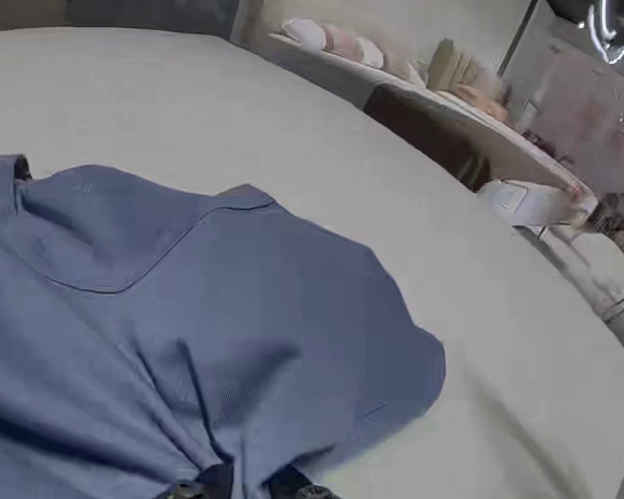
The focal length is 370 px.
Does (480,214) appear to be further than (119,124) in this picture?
Yes

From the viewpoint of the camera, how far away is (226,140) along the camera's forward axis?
0.354 metres

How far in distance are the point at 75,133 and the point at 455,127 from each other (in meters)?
1.530

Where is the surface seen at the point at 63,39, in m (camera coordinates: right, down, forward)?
(-0.555, -0.539, 0.667)

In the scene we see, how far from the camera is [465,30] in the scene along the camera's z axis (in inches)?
153.26

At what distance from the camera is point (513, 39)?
14.479 ft

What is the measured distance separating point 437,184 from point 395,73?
9.647 feet

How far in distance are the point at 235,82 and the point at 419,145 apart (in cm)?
121.3

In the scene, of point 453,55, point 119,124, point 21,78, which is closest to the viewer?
point 119,124

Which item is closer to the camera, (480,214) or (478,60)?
(480,214)

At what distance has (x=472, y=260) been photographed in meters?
0.368

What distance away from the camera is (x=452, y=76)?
415.7cm

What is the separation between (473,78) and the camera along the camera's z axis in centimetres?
440.3

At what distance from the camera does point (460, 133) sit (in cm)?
147.4

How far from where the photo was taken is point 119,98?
0.374 metres

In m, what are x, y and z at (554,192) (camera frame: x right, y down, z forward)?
(1.618, -0.442, 2.162)

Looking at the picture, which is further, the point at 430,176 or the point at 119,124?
the point at 430,176

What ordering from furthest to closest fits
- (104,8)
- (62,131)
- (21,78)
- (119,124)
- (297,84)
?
(104,8) → (297,84) → (21,78) → (119,124) → (62,131)

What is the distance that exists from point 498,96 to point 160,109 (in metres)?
5.835

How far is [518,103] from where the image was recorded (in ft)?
17.796

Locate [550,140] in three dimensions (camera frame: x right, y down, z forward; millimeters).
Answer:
(4905, -2415, 6557)

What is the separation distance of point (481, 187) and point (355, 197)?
138.3 centimetres

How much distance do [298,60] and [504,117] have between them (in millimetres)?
3962
